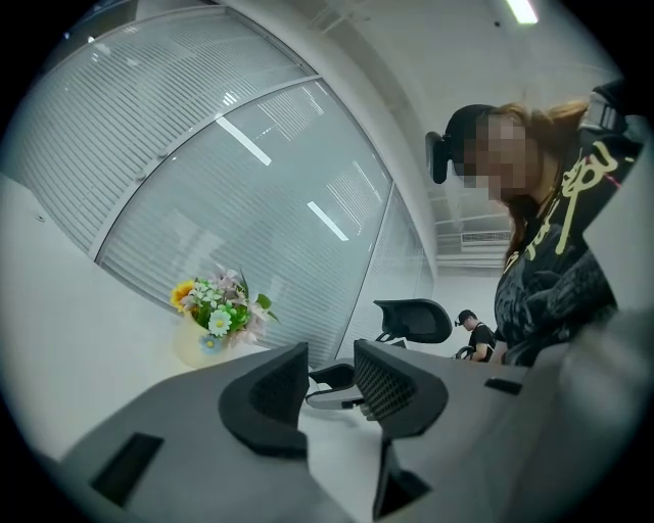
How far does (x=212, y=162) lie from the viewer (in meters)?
0.398

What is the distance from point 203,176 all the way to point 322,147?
598mm

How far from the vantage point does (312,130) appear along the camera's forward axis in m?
0.666

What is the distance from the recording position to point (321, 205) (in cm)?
72.4

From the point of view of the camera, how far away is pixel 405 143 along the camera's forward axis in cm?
151.1

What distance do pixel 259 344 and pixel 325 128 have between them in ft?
3.740

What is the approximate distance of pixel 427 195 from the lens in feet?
6.608

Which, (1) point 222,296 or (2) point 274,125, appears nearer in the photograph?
(1) point 222,296

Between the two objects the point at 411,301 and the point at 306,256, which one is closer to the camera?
the point at 411,301

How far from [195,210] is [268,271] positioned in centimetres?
32.6

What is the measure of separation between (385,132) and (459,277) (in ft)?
8.073

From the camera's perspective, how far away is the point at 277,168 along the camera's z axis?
1.850ft

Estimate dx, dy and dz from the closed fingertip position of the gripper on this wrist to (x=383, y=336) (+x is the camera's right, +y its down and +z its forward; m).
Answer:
(0.203, 0.235, 0.432)

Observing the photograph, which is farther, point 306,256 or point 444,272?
point 444,272

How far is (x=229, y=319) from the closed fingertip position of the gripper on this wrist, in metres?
0.160

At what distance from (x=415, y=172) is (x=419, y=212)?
22.50 inches

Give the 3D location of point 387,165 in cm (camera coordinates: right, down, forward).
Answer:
(49.0, -79.9, 111.8)

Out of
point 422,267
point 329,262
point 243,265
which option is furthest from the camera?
point 422,267

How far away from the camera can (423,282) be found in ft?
6.067

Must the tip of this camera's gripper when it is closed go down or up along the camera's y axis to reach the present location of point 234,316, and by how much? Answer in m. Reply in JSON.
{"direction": "down", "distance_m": 0.034}

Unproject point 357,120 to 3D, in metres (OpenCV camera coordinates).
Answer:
(0.205, -1.027, 0.874)

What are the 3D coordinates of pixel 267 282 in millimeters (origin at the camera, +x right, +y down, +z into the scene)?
(-234, 79, 562)

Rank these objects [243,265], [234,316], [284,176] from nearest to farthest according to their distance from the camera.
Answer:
[234,316] < [243,265] < [284,176]

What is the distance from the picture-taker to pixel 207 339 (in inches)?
6.87

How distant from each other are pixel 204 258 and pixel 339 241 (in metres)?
0.606

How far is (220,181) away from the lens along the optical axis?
1.399 ft

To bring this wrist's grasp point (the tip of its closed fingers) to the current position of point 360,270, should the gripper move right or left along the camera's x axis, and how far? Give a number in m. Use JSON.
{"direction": "right", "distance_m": 0.183}
